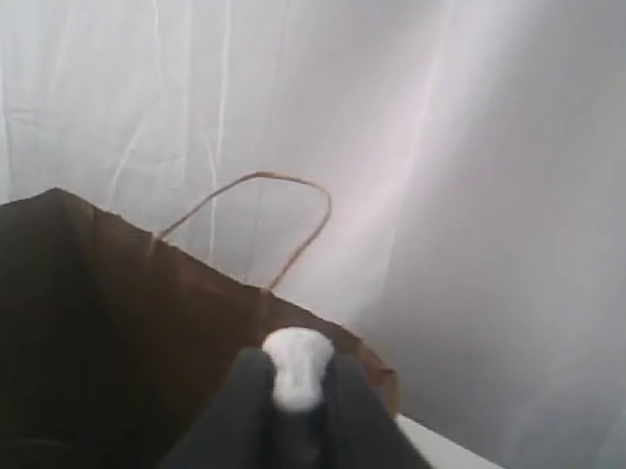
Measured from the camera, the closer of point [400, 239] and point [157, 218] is point [400, 239].
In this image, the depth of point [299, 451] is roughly 10.8 cm.
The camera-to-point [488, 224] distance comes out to 59.4 cm.
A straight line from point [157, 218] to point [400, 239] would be 30.2 cm long.
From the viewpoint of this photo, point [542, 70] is 52.3 cm away.
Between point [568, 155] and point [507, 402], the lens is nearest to point [568, 155].
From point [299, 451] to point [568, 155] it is 48.5 cm.
